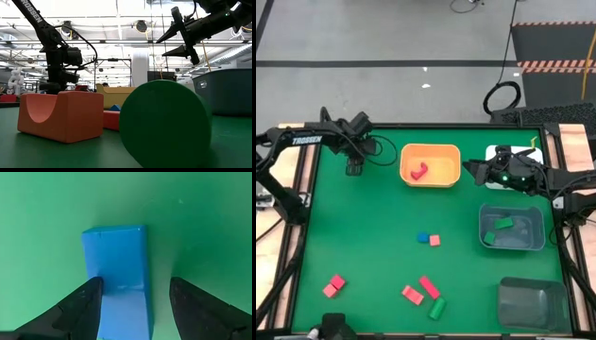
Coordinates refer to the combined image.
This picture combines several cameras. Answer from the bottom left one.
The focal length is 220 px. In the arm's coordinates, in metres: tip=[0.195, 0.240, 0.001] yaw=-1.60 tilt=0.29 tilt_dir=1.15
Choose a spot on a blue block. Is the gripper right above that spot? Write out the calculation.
Blue block: at (113, 262)
Spot straight below the gripper: (139, 288)
Gap right in the image: about -0.011 m
Gap up in the image: about 0.015 m
Image right, in the arm's axes = (cos(yaw), sin(yaw)) = (cos(-1.60), sin(-1.60)) = (-0.029, -1.000)
Image up, in the arm's axes = (-sin(yaw), cos(yaw)) = (1.000, -0.029)
Move = gap right * image right + gap up * image up = -0.011 * (-0.029, -1.000) + 0.015 * (1.000, -0.029) = (0.015, 0.011) m
New position = tip + move = (0.195, 0.240) + (0.015, 0.011) = (0.210, 0.251) m
Length of the move = sqrt(0.015^2 + 0.011^2) = 0.019 m
Lined up (within 0.02 m)? 0.019 < 0.02, so yes
